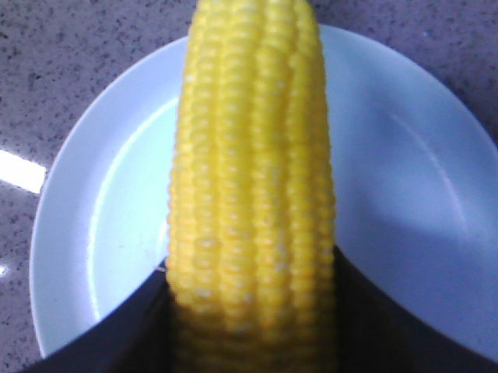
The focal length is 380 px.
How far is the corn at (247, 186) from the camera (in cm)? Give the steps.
Real span ≈ 4.2 cm
Opposite edges: (170, 186), (332, 186)
Span in pixels = 332 - 170 = 162 px
Distance from the camera = focal length * real span / span in pixels = 380 * 4.2 / 162 = 9.9 cm
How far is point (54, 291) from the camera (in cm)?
16.3
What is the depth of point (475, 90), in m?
0.141
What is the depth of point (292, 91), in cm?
9.7
